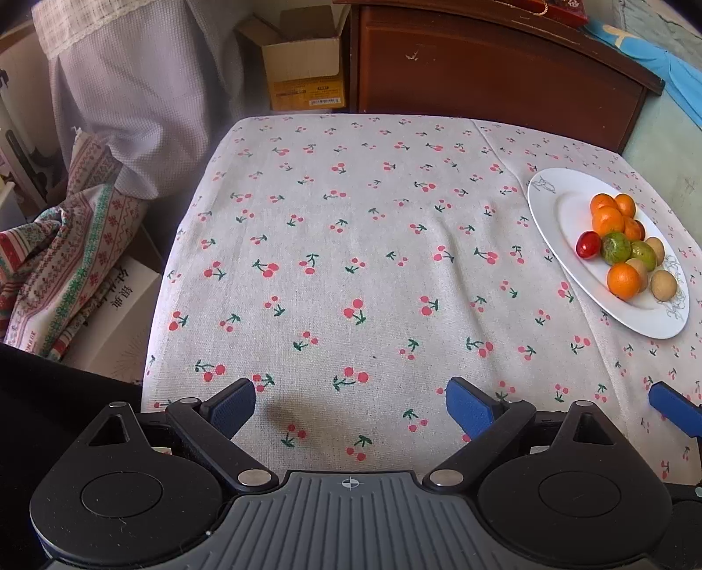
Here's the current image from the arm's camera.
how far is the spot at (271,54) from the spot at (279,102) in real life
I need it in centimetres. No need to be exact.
10 centimeters.

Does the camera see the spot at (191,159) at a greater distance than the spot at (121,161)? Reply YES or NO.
YES.

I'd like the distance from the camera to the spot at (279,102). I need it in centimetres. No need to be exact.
48 centimeters.

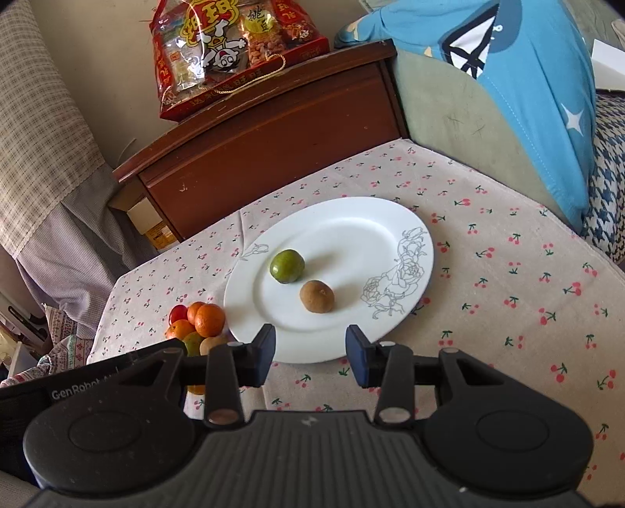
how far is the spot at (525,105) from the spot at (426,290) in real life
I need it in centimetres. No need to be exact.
18 centimeters.

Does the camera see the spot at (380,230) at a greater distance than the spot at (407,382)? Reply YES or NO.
YES.

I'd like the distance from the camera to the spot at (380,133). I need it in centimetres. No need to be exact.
43 centimeters.

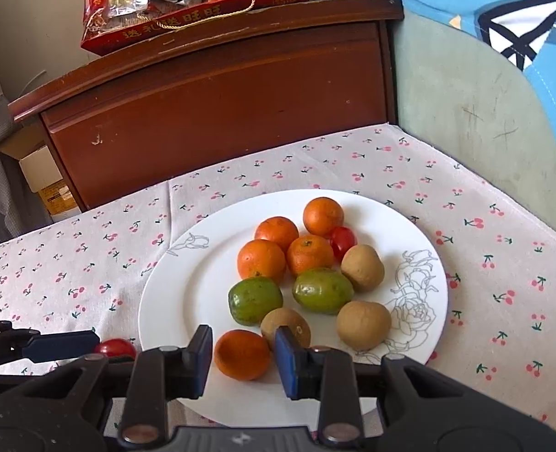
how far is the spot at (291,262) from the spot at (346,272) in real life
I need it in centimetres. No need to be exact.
4 centimeters.

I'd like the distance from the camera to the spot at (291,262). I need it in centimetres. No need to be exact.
22 centimeters.

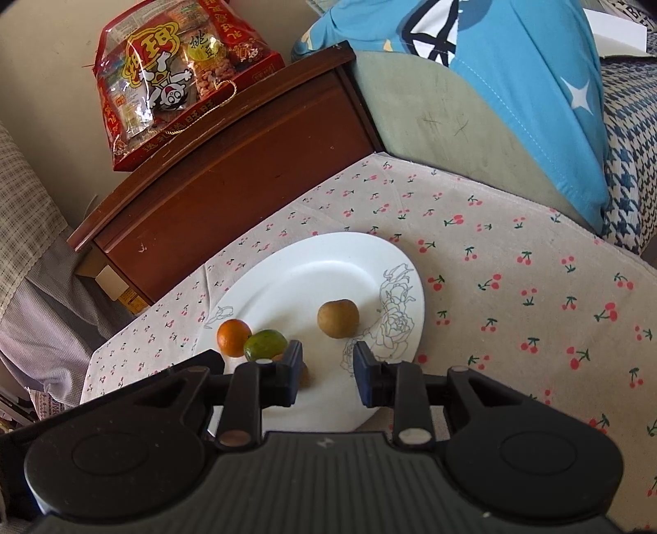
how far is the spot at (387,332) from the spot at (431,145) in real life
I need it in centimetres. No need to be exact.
22 centimeters.

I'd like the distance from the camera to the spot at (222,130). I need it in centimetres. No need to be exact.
34 centimeters.

